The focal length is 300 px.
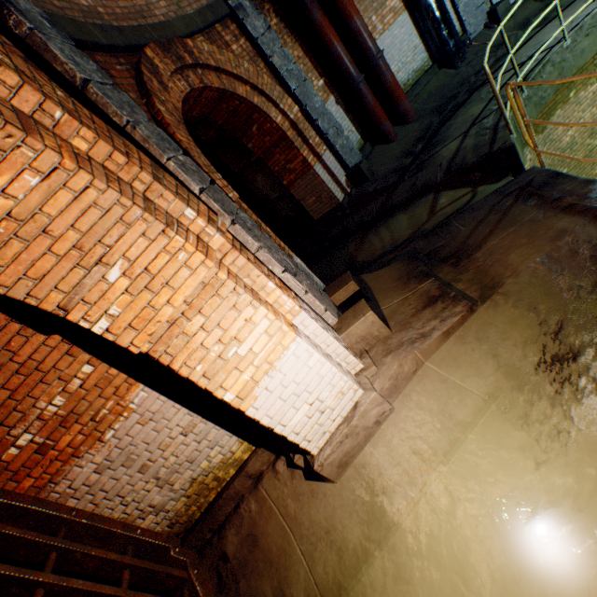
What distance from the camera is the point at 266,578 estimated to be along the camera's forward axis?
3102 millimetres

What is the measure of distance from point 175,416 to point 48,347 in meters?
1.35

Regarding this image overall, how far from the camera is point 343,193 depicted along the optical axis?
25.1 feet

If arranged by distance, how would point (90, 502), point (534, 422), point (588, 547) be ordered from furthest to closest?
point (90, 502) > point (534, 422) > point (588, 547)

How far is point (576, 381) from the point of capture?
2.54 metres

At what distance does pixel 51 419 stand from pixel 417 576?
11.3 feet

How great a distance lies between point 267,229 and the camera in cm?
424

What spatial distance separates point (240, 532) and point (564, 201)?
541cm

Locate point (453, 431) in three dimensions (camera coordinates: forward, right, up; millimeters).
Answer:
(2826, 1470, -1259)

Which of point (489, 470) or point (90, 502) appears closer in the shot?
point (489, 470)

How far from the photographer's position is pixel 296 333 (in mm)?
2826

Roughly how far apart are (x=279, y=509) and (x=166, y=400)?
1.79 m

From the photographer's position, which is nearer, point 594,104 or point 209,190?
point 209,190

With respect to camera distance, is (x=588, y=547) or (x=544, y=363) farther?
(x=544, y=363)

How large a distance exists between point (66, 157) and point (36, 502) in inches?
125

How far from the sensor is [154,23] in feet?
15.1

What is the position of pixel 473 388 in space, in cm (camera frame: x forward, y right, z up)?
(294, 172, -89)

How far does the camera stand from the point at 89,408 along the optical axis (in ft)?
9.28

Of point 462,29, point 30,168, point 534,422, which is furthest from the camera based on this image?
point 462,29

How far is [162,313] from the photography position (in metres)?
2.24

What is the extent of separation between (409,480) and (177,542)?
2.81m

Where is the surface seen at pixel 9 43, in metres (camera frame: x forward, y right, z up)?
(2.18, -2.10, 1.86)

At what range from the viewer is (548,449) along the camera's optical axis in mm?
2391
